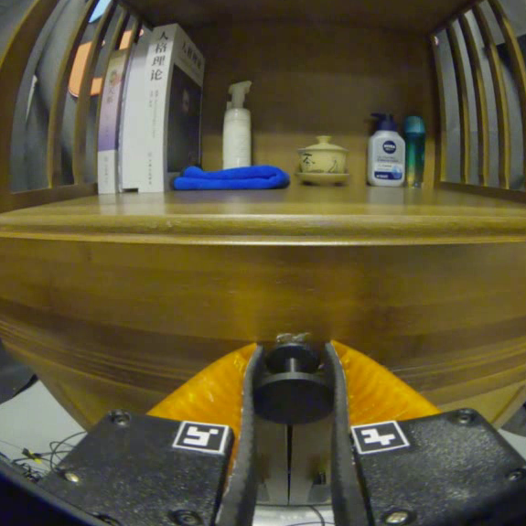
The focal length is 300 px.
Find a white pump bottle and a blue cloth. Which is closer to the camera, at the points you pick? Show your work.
White pump bottle: pixel (236, 126), depth ≈ 42.6 cm
Blue cloth: pixel (248, 177), depth ≈ 35.1 cm
Compare the depths: 35.1 < 42.6
Closer to the camera: blue cloth
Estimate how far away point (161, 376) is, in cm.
15.2
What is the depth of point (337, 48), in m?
0.434
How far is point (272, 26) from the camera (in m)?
0.417
